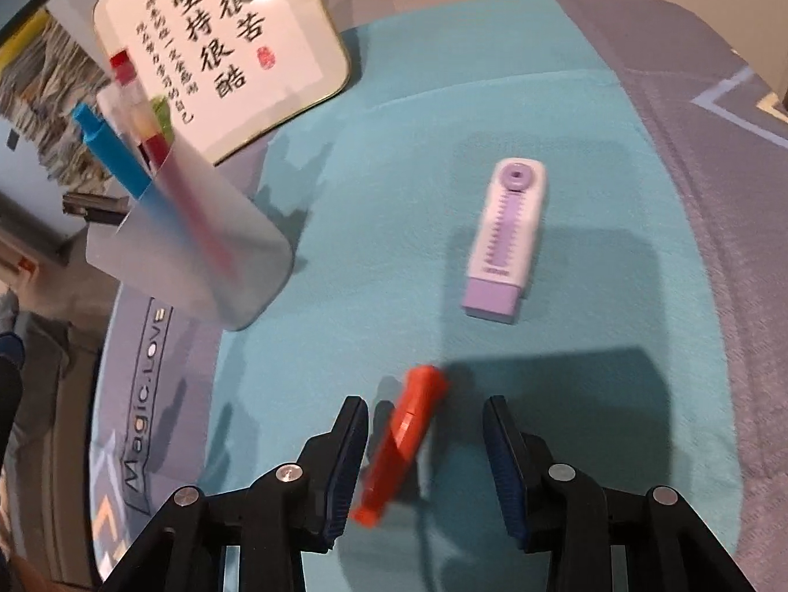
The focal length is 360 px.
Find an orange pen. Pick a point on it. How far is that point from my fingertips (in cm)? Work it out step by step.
Where the fingertips would meet: pixel (429, 411), depth: about 12.9 cm
Orange pen: pixel (424, 383), depth: about 12.6 cm
Ahead = object depth - fingertip depth = 12.6 - 12.9 = -0.3 cm
Right of the fingertips: about -0.2 cm
Down from the fingertips: about -1.1 cm
Straight-line distance = sqrt(ahead^2 + right^2 + down^2) = sqrt((-0.3)^2 + (-0.2)^2 + (-1.1)^2) = 1.2 cm
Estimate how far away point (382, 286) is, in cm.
16.0
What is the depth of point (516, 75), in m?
0.189
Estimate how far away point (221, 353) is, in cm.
17.5
